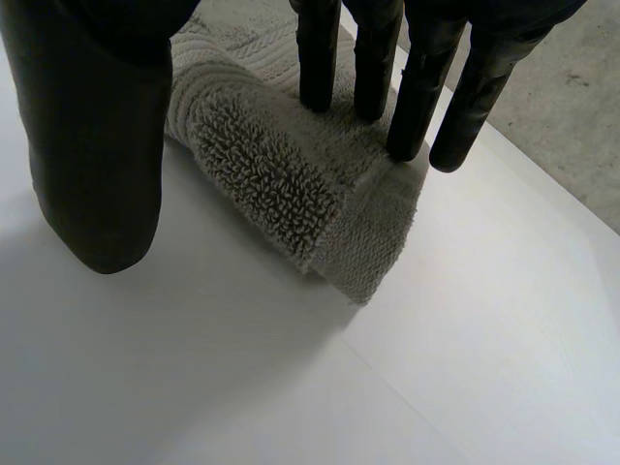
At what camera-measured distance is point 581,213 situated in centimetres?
51.0

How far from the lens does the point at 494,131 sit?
1.789 feet

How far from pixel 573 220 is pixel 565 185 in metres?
0.101

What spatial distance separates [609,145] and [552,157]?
6.5 cm

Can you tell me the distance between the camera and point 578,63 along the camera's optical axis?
490 mm

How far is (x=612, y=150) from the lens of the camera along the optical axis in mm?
509

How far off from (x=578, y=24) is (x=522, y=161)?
17.6cm

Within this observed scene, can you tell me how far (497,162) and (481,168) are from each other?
55mm

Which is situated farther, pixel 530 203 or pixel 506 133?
pixel 506 133

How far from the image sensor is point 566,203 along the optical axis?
1.636ft

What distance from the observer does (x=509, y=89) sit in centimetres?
53.6

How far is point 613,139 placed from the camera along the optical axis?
1.653 feet

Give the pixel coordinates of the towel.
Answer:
(282, 165)

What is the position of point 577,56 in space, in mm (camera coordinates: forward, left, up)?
(488, -350, 223)

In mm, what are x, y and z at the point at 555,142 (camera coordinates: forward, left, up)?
(535, -352, 122)

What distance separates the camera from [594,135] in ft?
1.678
